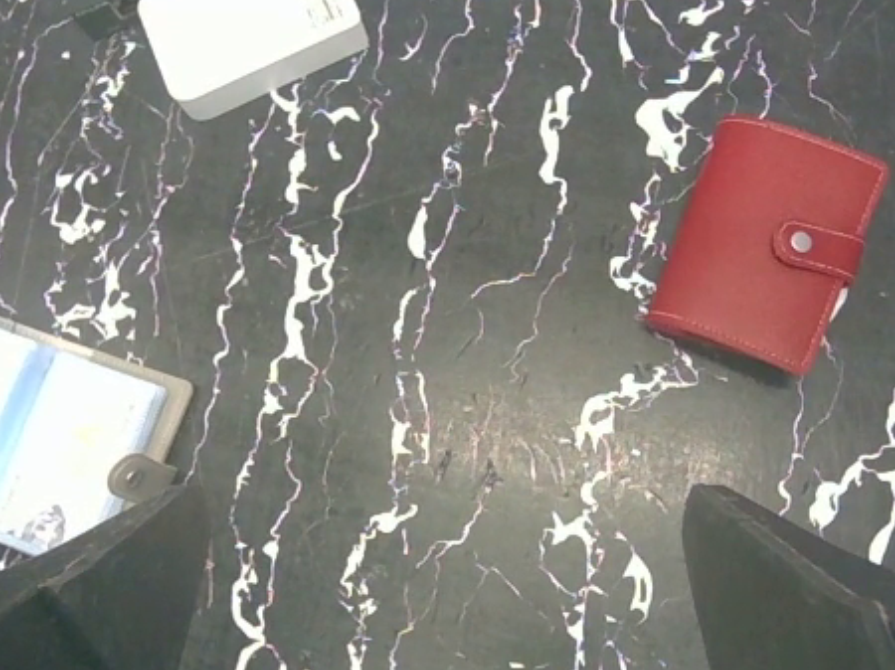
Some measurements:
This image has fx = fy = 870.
Along the gripper's pointing direction, how far is the fingertip plane from the red wallet? I need it in cm. 20.7cm
How far should you strafe to line up with the red wallet? I need it in cm. right: 14.1cm
